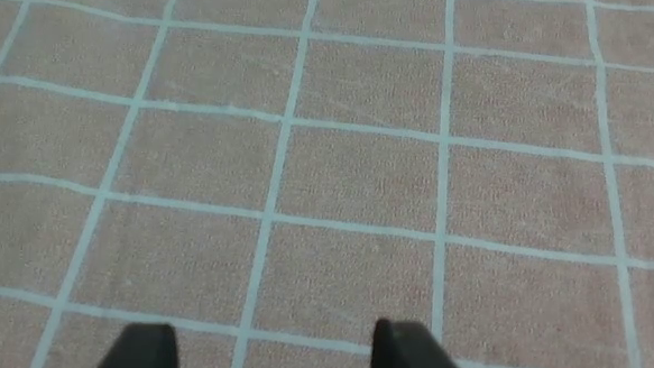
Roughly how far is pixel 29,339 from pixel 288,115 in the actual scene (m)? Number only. 0.107
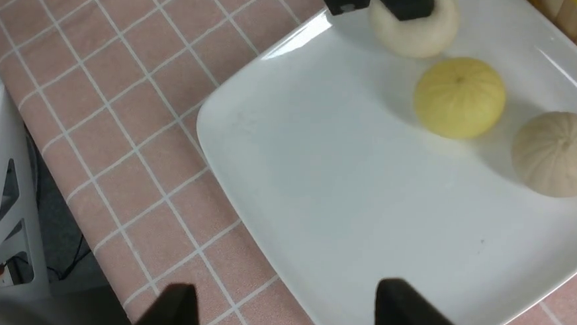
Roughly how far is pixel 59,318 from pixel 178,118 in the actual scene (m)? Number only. 0.344
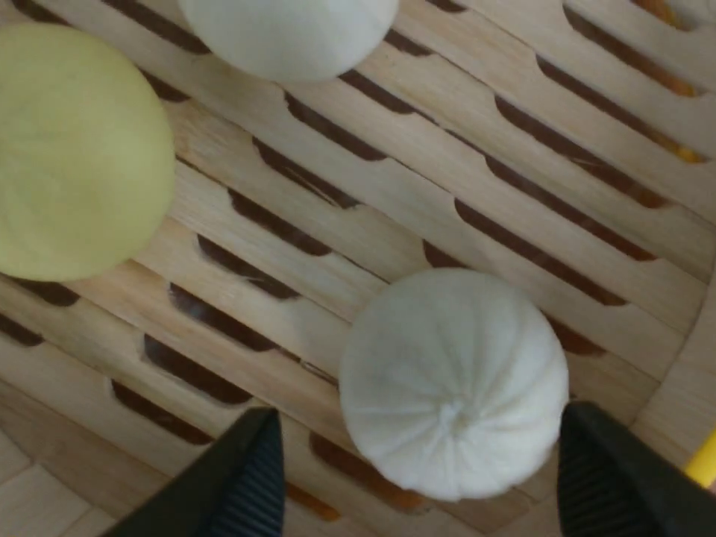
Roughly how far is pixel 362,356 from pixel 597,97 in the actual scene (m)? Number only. 0.093
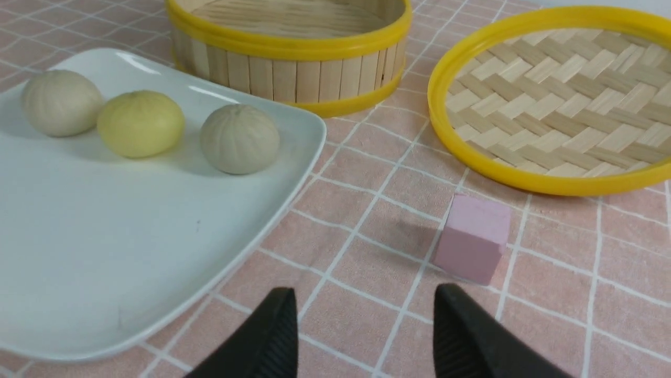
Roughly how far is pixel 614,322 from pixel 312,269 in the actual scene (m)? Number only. 0.174
